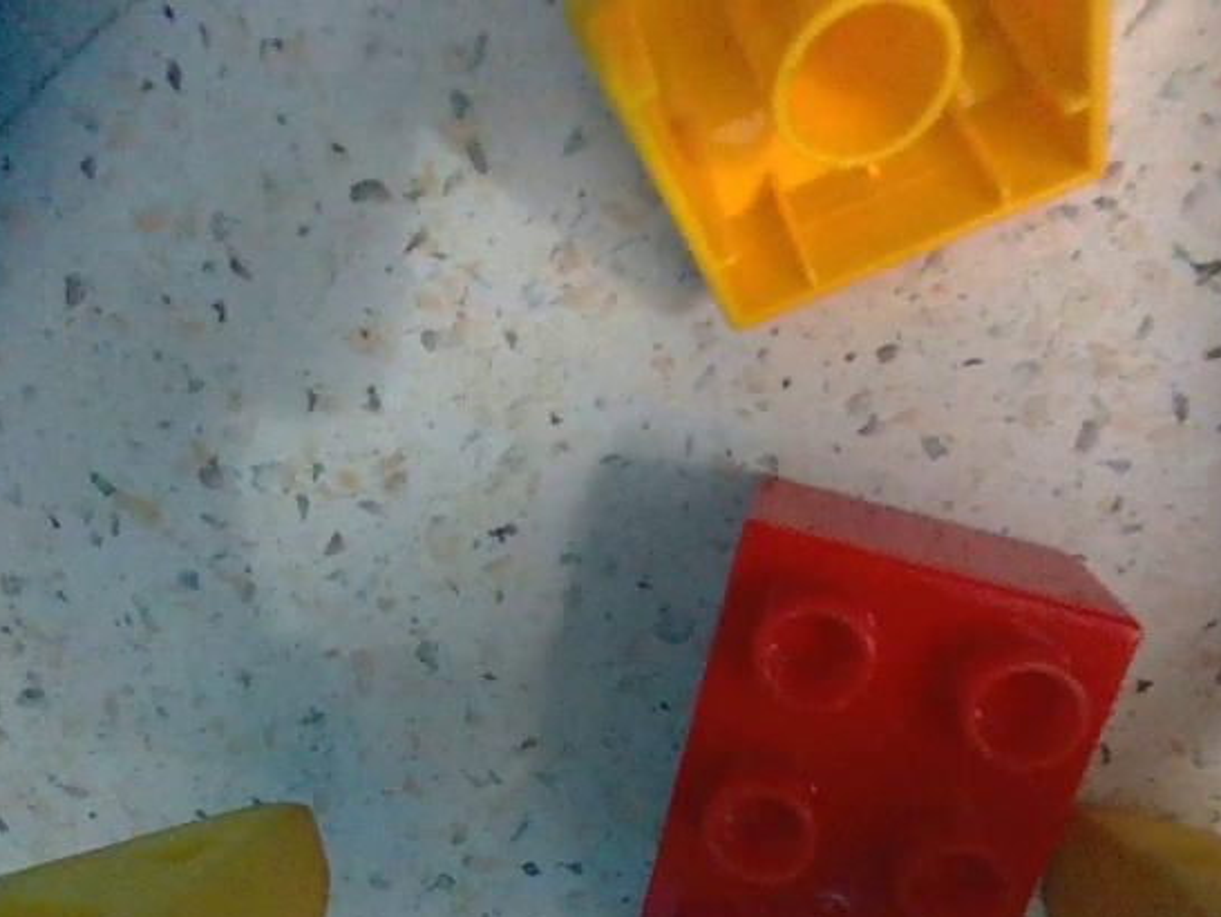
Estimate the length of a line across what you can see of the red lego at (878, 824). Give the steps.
Actual size ~ 3.1 cm
Edge pixels: (681, 772), (1044, 868)
Apparent size = sqrt((1044 - 681)**2 + (868 - 772)**2) = 375 px
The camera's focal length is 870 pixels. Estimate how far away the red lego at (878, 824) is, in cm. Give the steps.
Depth = focal length * actual size / apparent size = 870 * 3.1 / 375 = 7.2 cm
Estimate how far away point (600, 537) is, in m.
0.090
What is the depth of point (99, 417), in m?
0.096
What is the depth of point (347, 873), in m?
0.107
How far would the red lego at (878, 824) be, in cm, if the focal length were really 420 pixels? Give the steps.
Depth = focal length * actual size / apparent size = 420 * 3.1 / 375 = 3.5 cm
